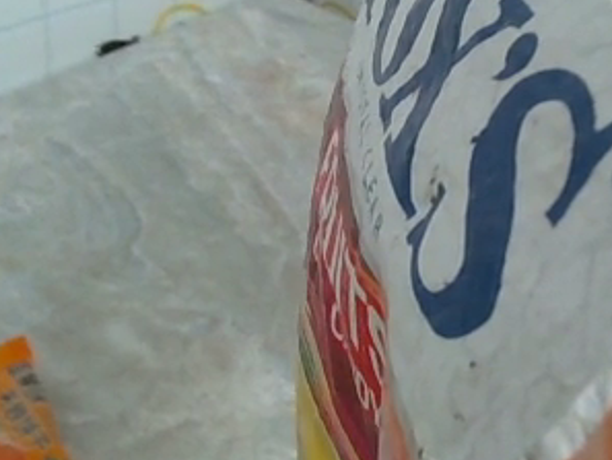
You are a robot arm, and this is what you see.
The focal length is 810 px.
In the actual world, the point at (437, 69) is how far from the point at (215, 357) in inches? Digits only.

16.0

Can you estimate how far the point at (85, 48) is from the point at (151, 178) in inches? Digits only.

8.4

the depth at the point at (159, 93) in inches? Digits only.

27.6

